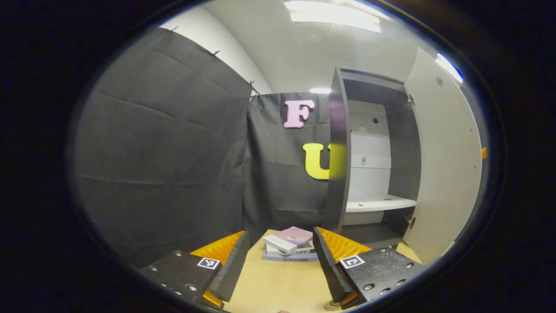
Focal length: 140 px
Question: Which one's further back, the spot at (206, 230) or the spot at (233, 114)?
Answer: the spot at (233, 114)

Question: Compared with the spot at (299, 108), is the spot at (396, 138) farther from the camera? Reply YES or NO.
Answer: NO

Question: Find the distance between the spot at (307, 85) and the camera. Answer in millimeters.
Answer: about 2947 mm

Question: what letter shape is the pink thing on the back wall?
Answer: It's shaped like a capital F.

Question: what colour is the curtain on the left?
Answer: The curtain is black.

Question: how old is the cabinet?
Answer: Can't tell the cabinet's age from a photo.

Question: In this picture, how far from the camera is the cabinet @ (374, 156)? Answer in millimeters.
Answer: about 656 mm

